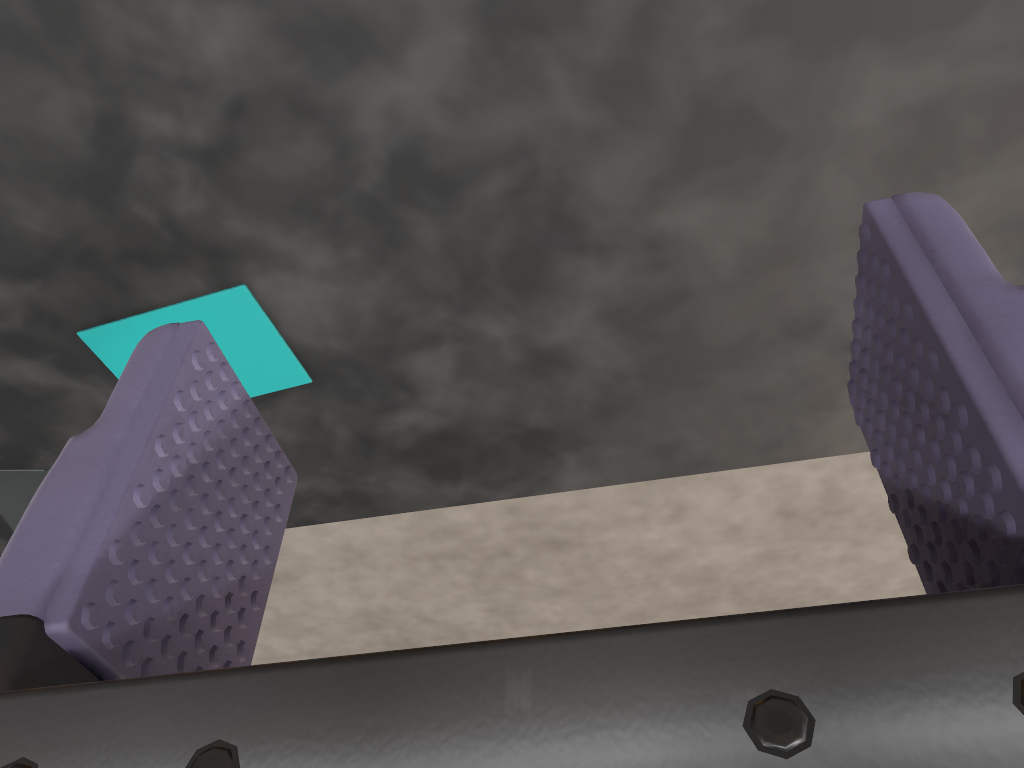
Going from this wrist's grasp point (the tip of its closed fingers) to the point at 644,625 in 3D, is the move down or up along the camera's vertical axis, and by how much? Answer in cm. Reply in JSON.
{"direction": "down", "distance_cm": 2.3}

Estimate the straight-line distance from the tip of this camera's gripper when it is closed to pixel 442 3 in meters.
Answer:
0.235

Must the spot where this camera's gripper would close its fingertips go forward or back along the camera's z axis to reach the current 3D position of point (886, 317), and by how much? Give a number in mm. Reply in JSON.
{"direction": "back", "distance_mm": 23}

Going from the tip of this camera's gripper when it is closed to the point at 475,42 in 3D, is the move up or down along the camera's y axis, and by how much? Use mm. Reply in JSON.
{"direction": "up", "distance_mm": 130}

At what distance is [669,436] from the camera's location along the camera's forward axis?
485mm

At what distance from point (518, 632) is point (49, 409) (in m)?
2.076

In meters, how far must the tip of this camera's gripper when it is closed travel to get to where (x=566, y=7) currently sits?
0.233

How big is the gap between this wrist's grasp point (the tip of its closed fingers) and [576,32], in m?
0.235

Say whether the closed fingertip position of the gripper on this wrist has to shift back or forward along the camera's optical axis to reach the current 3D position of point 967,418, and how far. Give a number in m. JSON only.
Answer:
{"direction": "back", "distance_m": 0.046}

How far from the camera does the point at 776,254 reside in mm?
396

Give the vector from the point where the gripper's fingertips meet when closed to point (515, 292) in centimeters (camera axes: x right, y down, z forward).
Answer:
(-0.2, -4.1, 28.2)

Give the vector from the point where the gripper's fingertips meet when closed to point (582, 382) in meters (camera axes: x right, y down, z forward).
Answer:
(0.034, 0.003, 0.325)

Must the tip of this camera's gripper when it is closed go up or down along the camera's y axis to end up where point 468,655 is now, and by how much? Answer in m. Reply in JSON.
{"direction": "down", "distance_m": 0.026}

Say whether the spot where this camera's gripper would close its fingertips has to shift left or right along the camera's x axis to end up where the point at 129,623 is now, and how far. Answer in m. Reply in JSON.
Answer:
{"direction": "left", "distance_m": 0.049}

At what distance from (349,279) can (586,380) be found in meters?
0.137

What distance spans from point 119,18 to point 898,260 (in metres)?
0.322

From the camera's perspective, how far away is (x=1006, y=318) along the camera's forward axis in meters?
0.089

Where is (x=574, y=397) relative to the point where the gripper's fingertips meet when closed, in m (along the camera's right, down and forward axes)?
(0.031, 0.011, 0.333)

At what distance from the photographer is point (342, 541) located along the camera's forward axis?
210.5 cm

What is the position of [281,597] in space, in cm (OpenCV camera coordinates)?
(-63.1, 58.4, 229.1)
